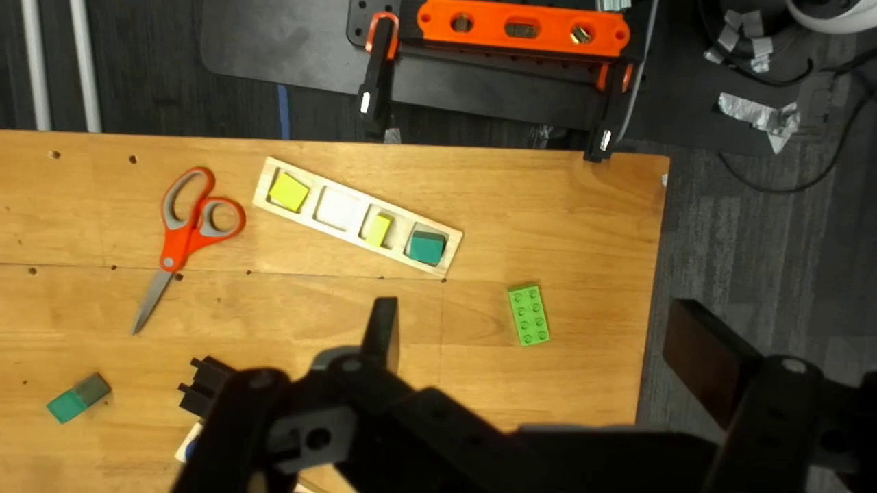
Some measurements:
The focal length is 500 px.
Vertical direction in the photo, the wooden tray @ (351, 235) to the green brick @ (528, 314): down.
The horizontal direction the wooden tray @ (351, 235) must move in the image to reach the green brick @ (528, 314) is right.
